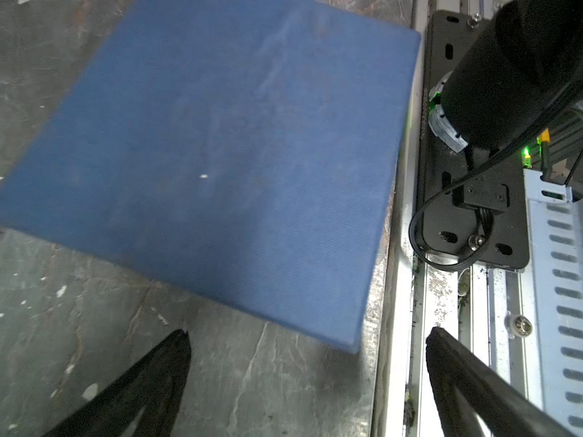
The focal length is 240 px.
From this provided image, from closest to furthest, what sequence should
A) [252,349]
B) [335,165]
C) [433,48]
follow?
[335,165] → [252,349] → [433,48]

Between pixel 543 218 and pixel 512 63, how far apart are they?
11.3cm

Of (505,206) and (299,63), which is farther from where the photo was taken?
(505,206)

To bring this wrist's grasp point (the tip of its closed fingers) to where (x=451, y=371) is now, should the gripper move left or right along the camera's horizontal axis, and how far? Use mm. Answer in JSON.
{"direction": "right", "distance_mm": 45}

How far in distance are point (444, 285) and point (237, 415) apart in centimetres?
14.3

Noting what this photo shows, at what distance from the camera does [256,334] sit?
14.9 cm

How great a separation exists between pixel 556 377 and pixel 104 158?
269mm

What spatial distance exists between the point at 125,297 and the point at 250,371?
86 millimetres

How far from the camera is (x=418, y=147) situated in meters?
0.177

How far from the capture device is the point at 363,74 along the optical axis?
0.130 m

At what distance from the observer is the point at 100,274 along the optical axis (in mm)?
159

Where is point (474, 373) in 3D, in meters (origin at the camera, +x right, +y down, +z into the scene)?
(0.050, 0.040, 0.065)

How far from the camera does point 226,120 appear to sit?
11.6 cm

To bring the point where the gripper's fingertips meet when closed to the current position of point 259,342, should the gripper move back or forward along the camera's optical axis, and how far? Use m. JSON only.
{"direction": "forward", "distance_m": 0.052}

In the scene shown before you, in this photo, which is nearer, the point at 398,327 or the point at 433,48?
the point at 398,327

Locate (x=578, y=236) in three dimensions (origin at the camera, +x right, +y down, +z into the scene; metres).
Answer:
(0.203, 0.012, 0.158)

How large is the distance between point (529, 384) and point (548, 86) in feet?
0.510

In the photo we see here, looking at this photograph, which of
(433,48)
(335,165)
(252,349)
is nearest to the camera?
(335,165)

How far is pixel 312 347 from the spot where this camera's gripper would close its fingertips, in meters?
0.057

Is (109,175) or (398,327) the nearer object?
(109,175)

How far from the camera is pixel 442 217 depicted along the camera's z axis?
0.154 meters

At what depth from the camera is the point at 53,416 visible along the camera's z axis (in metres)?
0.141

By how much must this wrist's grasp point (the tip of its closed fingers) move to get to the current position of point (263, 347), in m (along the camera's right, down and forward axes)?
(-0.021, 0.023, 0.051)

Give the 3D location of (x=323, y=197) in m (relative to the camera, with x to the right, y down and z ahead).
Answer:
(0.014, -0.009, 0.106)

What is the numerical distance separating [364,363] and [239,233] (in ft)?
0.349

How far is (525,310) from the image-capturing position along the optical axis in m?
0.148

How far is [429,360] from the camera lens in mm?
91
